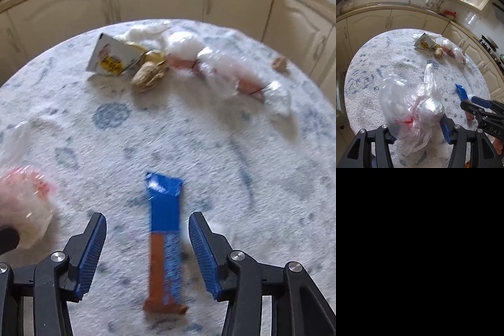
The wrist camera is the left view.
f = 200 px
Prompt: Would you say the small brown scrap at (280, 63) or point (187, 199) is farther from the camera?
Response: the small brown scrap at (280, 63)

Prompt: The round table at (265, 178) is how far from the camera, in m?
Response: 0.171 m

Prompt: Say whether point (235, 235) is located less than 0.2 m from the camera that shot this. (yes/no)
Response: yes

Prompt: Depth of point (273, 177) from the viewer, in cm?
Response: 17.2 cm

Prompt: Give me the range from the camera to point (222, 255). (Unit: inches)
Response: 3.2 in

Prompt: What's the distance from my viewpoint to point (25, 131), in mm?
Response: 183 mm

